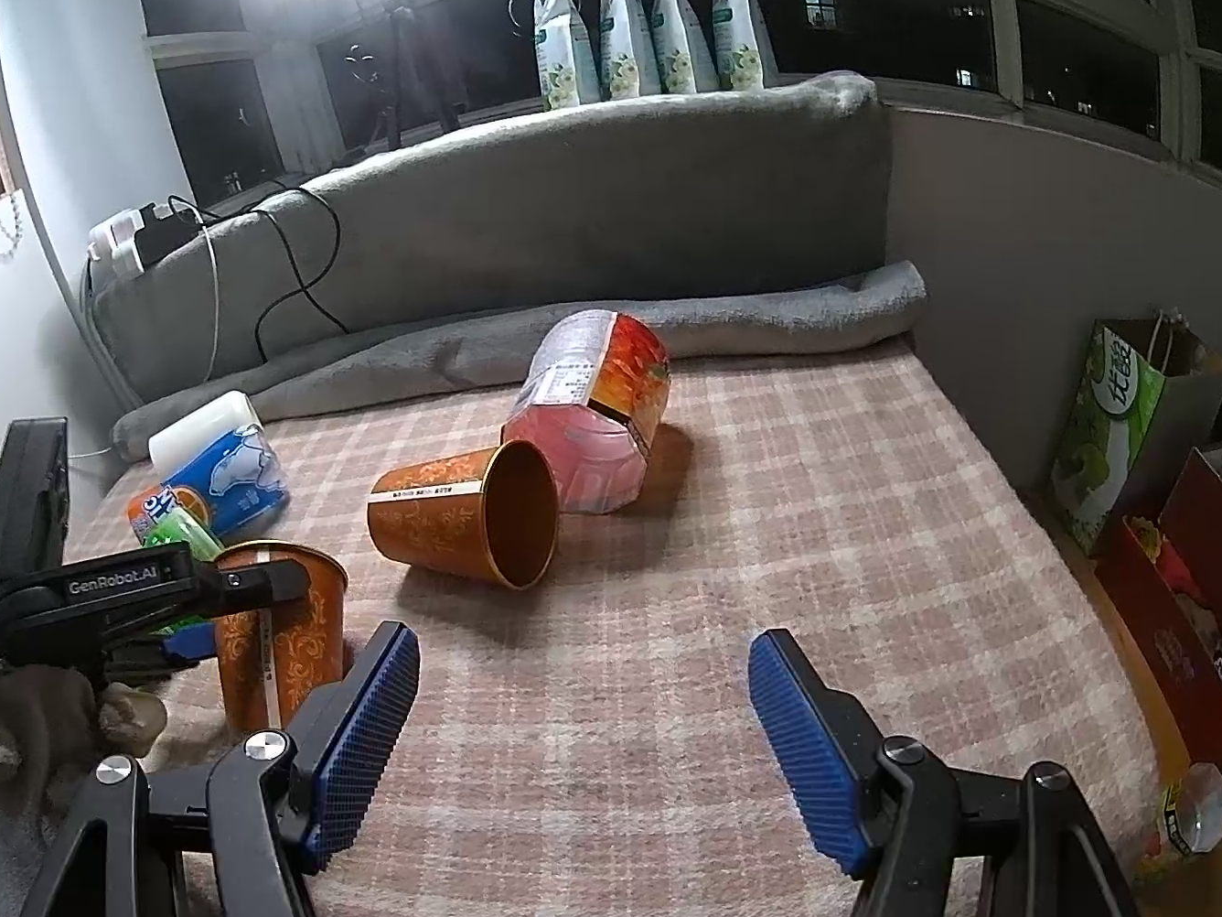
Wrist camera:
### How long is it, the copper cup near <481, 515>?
98 mm

